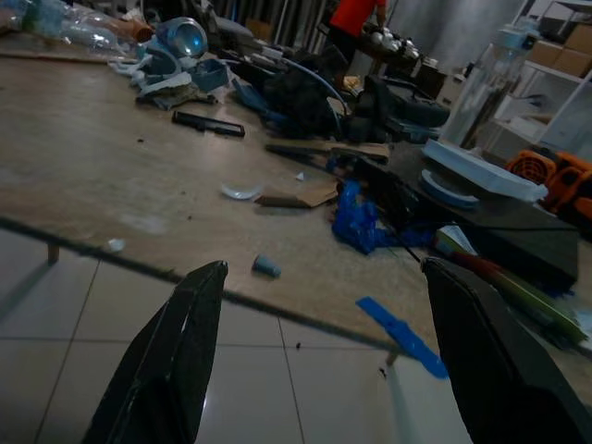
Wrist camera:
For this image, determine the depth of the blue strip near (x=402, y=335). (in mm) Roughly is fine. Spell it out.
two hundred fifty-six millimetres
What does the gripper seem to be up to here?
It seems to be reaching toward a cluttered table, perhaps to pick up or clear away small items.
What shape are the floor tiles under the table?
They look rectangular, with straight grout lines between them.
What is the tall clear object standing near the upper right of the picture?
A clear bottle
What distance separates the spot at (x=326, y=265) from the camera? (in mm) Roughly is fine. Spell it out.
two hundred ninety-eight millimetres
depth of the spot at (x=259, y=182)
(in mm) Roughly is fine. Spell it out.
three hundred eighty-three millimetres
